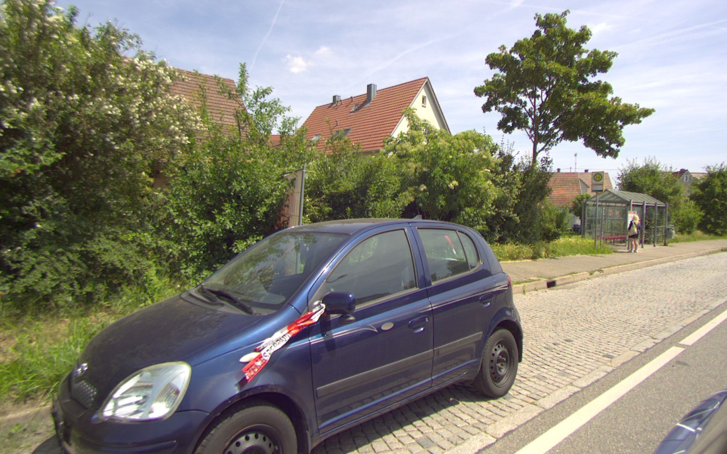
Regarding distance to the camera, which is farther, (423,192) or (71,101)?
(423,192)

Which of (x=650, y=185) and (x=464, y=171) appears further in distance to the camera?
(x=650, y=185)

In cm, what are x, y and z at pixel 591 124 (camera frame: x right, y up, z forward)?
(788, 343, 1484)

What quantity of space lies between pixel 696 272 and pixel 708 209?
95.3 ft

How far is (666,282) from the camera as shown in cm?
1066

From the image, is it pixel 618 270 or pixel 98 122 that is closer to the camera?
pixel 98 122

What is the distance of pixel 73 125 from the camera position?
193 inches

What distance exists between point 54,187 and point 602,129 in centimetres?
1542

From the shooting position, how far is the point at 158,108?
4.92m

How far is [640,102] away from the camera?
545 inches

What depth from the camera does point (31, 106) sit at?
447 cm

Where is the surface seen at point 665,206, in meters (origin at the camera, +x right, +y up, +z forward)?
(17.62, 1.19, 25.29)

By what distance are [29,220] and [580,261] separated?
14028 mm

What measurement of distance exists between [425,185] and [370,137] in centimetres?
2202

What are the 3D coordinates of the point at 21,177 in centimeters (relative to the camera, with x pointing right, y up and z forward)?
(-373, 52, 448)

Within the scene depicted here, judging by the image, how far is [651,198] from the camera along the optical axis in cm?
2499

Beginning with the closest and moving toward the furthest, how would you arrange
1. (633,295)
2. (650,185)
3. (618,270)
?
(633,295) → (618,270) → (650,185)

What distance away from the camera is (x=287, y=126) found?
745 centimetres

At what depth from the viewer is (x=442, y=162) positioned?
10513 mm

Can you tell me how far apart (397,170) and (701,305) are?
6992 millimetres

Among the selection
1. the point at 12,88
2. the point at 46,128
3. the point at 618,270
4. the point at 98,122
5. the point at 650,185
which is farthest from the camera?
the point at 650,185

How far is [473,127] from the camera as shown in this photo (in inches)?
503

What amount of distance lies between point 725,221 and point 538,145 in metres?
30.3
